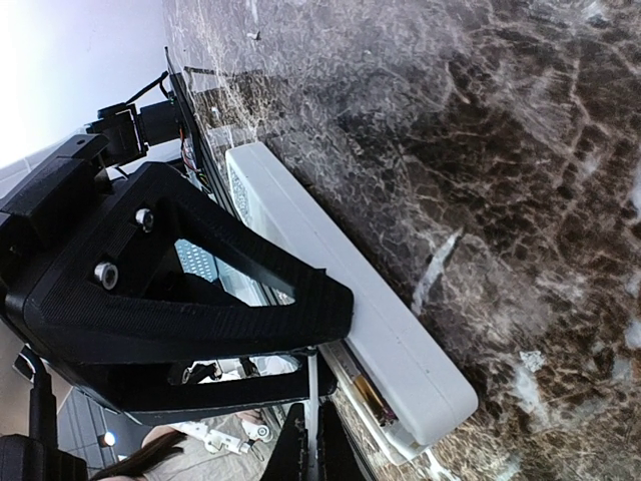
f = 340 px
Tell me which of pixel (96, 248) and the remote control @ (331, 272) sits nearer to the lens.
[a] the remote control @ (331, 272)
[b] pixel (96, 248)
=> b
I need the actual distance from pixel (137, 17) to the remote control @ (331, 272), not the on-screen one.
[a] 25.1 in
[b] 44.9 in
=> a
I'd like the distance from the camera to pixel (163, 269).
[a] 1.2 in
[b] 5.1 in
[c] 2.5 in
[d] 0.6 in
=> b
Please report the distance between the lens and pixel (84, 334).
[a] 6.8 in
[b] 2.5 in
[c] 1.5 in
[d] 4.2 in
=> b
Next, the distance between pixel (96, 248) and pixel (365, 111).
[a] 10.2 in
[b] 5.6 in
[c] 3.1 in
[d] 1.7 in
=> c
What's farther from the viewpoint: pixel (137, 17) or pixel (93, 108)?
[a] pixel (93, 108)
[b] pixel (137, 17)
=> a
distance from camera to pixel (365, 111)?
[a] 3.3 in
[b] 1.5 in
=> a
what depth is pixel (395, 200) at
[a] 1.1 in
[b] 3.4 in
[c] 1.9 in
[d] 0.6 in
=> b
